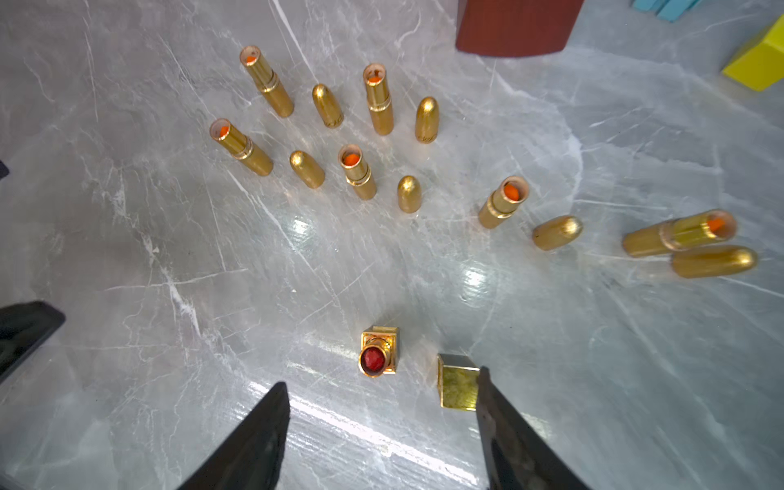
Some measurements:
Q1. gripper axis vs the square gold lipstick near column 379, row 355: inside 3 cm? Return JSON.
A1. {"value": false}

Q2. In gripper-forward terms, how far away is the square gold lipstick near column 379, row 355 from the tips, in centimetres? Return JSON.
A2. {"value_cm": 5.3}

